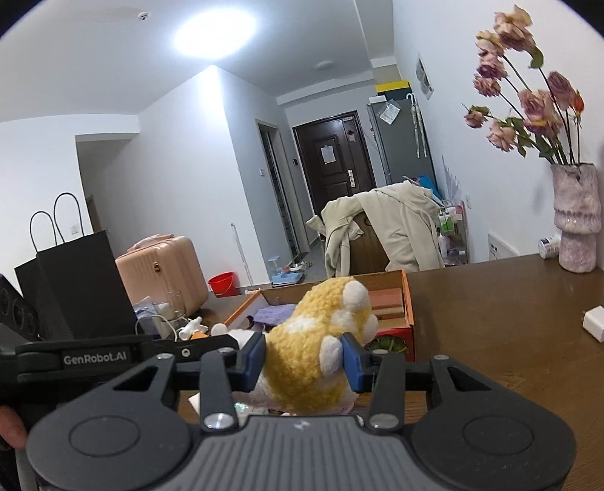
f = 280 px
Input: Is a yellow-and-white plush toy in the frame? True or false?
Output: true
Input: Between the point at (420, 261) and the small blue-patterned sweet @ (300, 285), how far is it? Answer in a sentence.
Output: I can't find the small blue-patterned sweet in this picture.
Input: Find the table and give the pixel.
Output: (491, 321)
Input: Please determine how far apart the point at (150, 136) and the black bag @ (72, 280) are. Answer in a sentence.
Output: My estimate is 11 ft.
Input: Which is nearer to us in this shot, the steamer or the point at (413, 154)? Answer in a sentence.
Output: I can't see the steamer here.
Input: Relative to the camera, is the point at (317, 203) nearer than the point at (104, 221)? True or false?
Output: false
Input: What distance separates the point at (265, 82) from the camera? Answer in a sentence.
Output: The point at (265, 82) sits about 11 ft away.
